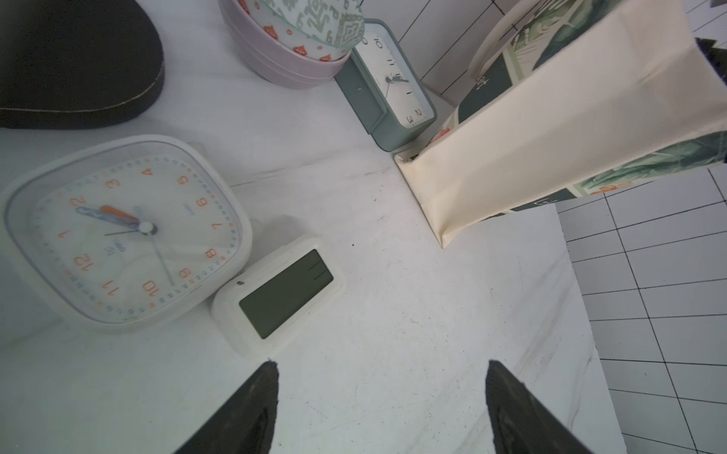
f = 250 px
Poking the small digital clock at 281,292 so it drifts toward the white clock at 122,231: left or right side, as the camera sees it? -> Right.
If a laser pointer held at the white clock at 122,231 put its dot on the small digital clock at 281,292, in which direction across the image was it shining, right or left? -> Right.
